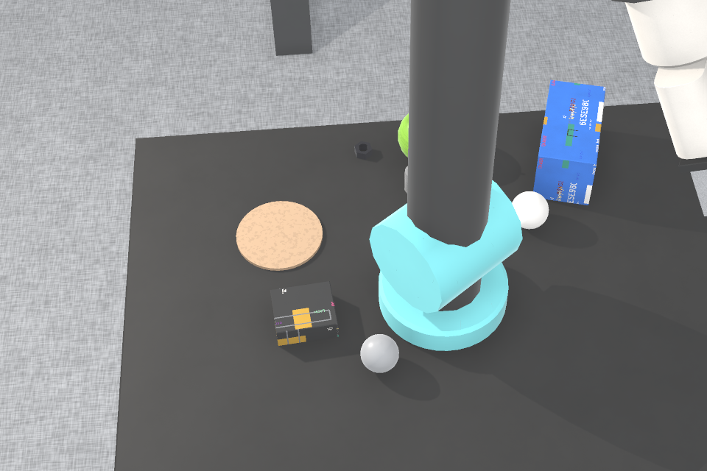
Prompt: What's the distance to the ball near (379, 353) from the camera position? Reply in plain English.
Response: Approximately 1.19 meters.

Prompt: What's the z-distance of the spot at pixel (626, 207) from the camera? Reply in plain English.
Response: 1.35 meters, roughly.

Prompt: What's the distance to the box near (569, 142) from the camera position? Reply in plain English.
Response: It's about 1.32 meters away.

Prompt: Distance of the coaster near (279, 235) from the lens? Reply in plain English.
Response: Roughly 1.33 meters from the viewpoint.

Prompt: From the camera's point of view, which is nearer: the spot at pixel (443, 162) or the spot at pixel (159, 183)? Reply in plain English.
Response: The spot at pixel (443, 162) sits closer.

